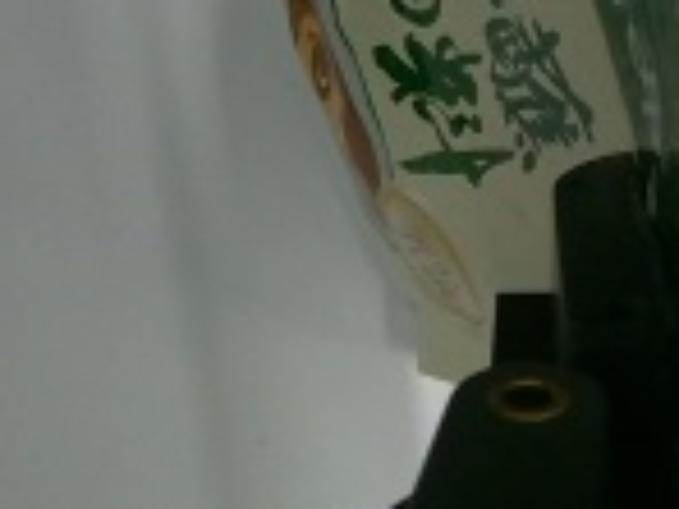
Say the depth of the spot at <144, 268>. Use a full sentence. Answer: From the viewpoint of this photo, the spot at <144, 268> is 21.3 centimeters away.
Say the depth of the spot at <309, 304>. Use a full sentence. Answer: From the viewpoint of this photo, the spot at <309, 304> is 21.5 centimeters away.
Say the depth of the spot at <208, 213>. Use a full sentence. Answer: From the viewpoint of this photo, the spot at <208, 213> is 21.5 centimeters away.
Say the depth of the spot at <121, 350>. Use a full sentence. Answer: From the viewpoint of this photo, the spot at <121, 350> is 21.2 centimeters away.
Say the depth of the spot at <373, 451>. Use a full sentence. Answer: From the viewpoint of this photo, the spot at <373, 451> is 21.5 centimeters away.
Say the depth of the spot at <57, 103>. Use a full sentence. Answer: From the viewpoint of this photo, the spot at <57, 103> is 21.4 centimeters away.
